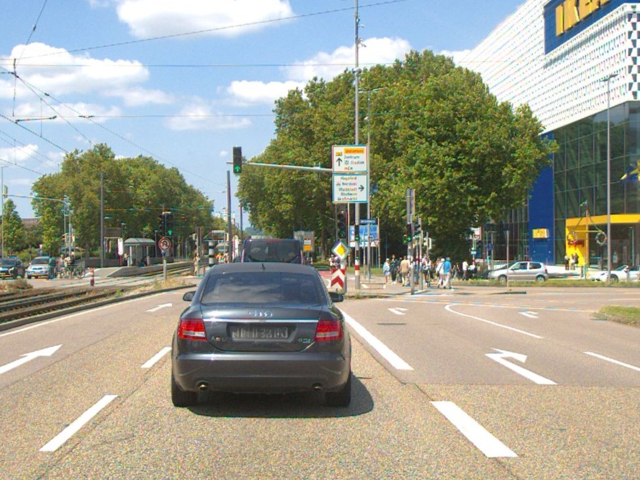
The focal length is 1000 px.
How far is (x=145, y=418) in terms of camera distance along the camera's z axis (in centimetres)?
933

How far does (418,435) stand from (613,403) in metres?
2.97

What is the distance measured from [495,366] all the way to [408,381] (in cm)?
231

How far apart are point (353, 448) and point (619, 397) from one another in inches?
171

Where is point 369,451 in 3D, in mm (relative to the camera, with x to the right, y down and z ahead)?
(389, 1578, 7856)

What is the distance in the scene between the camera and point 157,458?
7.48m

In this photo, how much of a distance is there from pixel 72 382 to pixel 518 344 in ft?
28.4

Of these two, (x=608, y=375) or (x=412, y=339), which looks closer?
(x=608, y=375)

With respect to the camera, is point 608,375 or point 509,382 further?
point 608,375

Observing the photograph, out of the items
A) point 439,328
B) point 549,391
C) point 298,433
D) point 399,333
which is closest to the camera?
point 298,433

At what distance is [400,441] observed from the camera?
27.3 ft

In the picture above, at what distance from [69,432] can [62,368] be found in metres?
5.16

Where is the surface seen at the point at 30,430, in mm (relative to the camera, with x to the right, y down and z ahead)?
(-2512, 1576, 8607)

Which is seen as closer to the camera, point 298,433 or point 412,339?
point 298,433

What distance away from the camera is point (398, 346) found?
56.4 feet

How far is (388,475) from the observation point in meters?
7.09

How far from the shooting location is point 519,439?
847 centimetres

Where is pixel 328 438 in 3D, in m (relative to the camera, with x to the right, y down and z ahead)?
(0.07, 1.59, 8.45)

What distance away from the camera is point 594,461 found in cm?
763

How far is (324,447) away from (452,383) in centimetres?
457

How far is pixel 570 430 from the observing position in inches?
357

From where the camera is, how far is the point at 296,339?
29.9ft

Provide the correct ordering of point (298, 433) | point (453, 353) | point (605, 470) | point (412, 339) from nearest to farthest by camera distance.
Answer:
point (605, 470) → point (298, 433) → point (453, 353) → point (412, 339)
